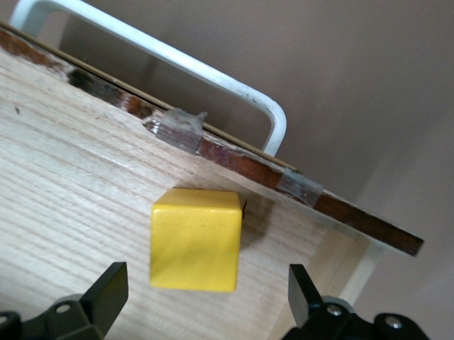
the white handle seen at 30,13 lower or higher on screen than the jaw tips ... higher
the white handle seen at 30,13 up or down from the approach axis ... up
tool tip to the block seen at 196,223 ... 35 millimeters
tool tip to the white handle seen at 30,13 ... 180 millimeters
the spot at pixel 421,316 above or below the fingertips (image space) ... below
